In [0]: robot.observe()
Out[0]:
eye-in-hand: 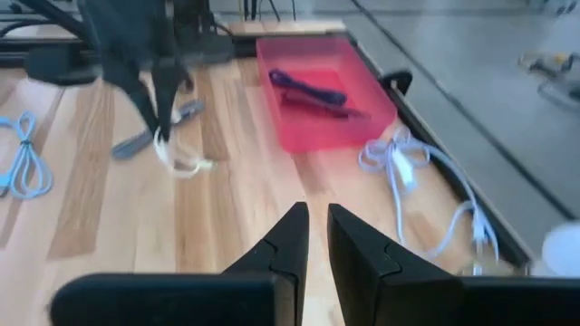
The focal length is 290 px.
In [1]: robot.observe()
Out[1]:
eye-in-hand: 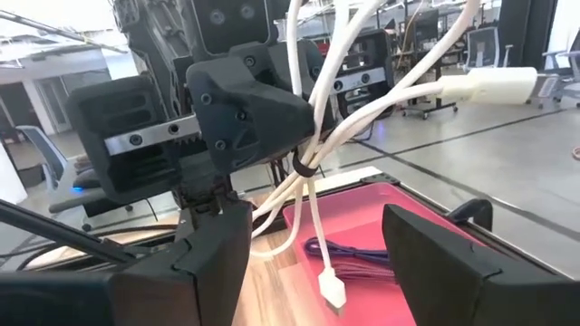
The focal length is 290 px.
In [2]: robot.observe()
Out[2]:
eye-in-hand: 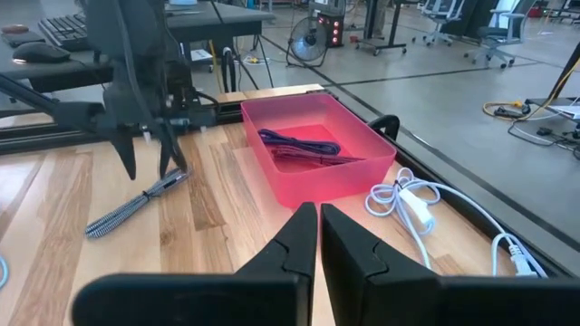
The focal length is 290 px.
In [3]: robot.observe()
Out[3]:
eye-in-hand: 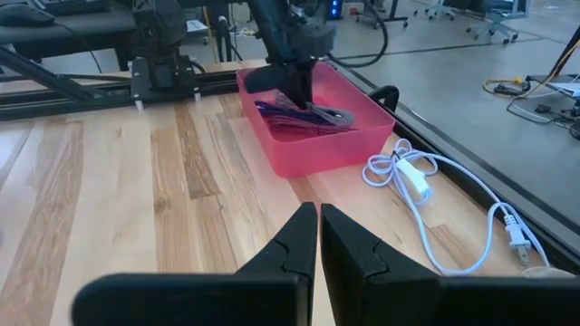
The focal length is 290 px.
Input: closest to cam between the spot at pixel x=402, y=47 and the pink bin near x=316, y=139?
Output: the pink bin near x=316, y=139
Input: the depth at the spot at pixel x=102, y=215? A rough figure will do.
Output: 0.3 m
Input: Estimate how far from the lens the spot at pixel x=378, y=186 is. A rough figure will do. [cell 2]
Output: 0.4 m
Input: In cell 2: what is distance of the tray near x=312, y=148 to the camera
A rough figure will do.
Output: 0.5 m
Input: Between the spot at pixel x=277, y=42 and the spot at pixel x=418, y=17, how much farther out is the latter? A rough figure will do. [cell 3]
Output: 4.7 m
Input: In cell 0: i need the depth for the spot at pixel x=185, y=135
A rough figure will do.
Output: 0.5 m
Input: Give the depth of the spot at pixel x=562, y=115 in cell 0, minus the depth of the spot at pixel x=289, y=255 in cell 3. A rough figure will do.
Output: 2.3 m
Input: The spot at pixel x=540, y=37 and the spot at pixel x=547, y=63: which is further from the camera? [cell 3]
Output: the spot at pixel x=540, y=37
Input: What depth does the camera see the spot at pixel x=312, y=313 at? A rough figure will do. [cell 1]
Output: 0.3 m
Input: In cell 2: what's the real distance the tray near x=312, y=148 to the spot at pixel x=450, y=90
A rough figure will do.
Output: 3.7 m
